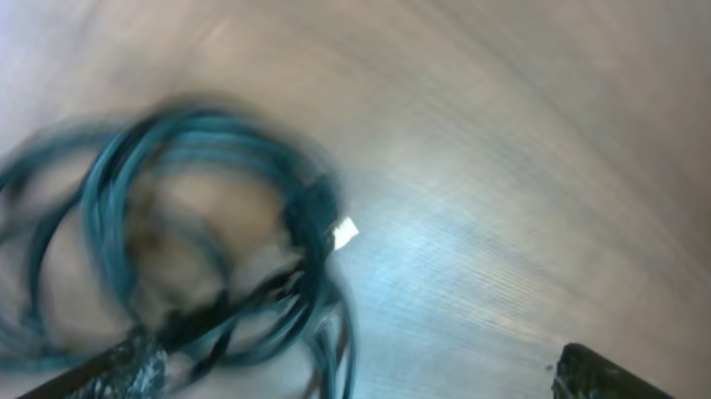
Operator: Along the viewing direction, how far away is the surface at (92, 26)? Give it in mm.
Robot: 174 millimeters
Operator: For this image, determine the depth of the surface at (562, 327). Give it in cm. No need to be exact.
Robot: 37 centimeters
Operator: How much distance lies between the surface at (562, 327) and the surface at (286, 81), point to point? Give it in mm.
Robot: 307 millimeters
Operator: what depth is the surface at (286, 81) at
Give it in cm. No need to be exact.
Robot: 21 centimeters
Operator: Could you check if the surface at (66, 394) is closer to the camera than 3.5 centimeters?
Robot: no
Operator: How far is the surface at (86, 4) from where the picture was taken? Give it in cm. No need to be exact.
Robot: 17 centimeters
